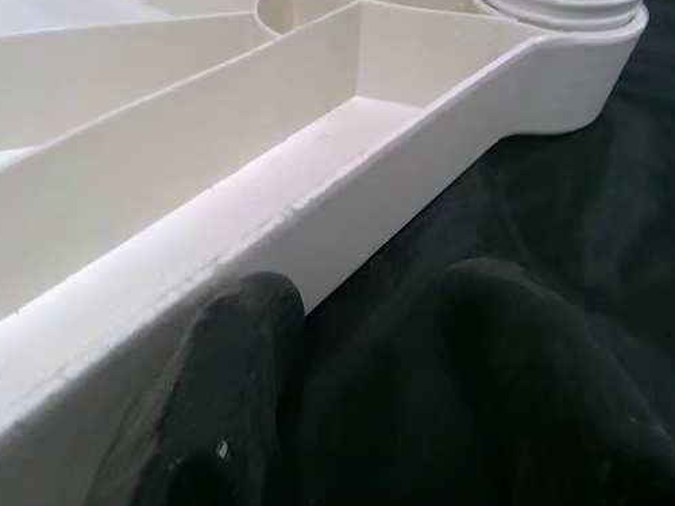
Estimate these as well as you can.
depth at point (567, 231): 149 millimetres.
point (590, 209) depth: 156 millimetres.
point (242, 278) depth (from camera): 90 millimetres.
